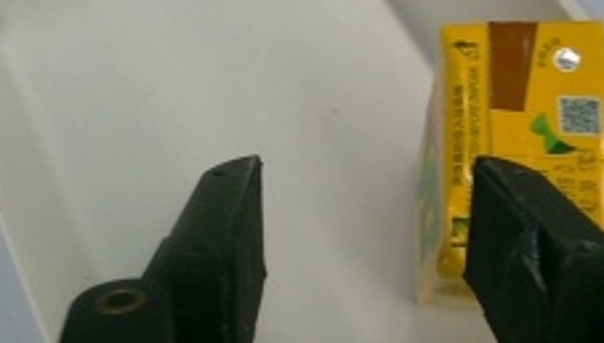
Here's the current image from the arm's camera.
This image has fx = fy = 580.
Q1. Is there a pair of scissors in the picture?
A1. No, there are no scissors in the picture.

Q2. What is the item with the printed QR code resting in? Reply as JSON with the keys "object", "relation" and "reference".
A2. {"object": "yellow carton", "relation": "in", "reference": "white container"}

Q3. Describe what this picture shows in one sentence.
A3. Two black gripper fingers reach into a white container, with a yellow drink carton on the right partly behind one of the fingers.

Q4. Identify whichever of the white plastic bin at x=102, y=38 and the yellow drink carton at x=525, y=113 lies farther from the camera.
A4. white plastic bin

